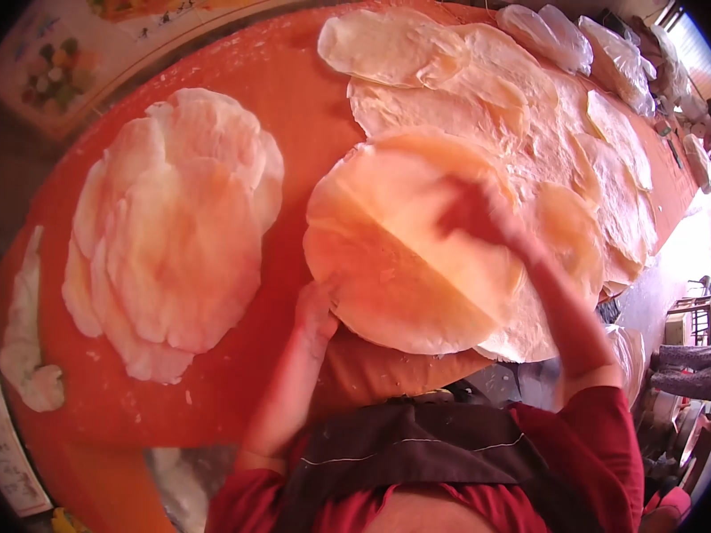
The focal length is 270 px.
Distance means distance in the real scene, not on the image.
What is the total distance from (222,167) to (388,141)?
0.293 metres

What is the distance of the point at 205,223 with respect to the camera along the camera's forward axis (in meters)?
0.398

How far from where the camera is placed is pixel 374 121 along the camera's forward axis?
45.5 cm

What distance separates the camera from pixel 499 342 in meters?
0.396

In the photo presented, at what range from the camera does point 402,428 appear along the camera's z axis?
238 millimetres

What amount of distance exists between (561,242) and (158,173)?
0.788 meters

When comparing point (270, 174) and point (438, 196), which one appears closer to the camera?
point (438, 196)

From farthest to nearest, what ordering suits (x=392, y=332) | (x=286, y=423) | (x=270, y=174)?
1. (x=270, y=174)
2. (x=392, y=332)
3. (x=286, y=423)

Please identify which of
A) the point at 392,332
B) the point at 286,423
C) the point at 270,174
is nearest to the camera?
the point at 286,423

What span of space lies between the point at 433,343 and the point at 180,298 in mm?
410

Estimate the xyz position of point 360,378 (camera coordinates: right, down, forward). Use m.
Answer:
(0.008, 0.172, 0.397)

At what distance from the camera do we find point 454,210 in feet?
0.997

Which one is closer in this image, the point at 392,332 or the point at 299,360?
the point at 299,360

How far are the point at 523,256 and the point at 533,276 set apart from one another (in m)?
0.029

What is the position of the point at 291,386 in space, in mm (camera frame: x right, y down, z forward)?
(-81, 153, 319)

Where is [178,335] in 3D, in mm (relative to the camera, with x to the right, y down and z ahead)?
(-310, 121, 395)

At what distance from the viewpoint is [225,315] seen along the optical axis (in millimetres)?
400

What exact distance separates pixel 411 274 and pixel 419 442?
0.241 m

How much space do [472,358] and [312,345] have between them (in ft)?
0.869

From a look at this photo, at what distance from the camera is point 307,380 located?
33.0 centimetres

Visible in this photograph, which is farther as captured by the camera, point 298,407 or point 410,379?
point 410,379

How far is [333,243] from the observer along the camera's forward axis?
15.87 inches

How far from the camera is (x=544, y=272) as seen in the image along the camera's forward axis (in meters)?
0.239
